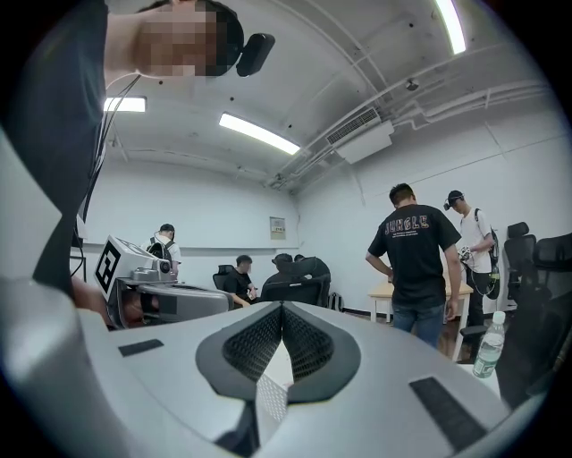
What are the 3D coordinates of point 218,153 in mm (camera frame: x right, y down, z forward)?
(-1239, -1550, 2207)

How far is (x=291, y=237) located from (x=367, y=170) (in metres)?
2.334

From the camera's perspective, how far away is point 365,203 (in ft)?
7.533

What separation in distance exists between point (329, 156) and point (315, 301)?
2.908 metres

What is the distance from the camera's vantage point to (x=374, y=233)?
2150 mm

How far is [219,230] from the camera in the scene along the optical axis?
248.2 centimetres

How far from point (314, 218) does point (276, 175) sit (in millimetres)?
1369

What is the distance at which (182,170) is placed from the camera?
7.091 feet

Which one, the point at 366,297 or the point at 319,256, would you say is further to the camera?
the point at 319,256

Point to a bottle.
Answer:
[490, 345]

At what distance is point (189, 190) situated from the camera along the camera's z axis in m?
2.212

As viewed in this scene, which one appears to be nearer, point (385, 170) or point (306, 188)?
point (385, 170)

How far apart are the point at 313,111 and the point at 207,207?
8.363 ft

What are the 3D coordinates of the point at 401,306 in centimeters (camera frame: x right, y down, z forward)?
(81.5, 49.4, 69.3)

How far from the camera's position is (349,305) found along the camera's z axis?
2396 millimetres

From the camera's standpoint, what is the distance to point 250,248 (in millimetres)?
2813

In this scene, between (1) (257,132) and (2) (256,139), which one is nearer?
(1) (257,132)

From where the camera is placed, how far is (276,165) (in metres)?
2.937
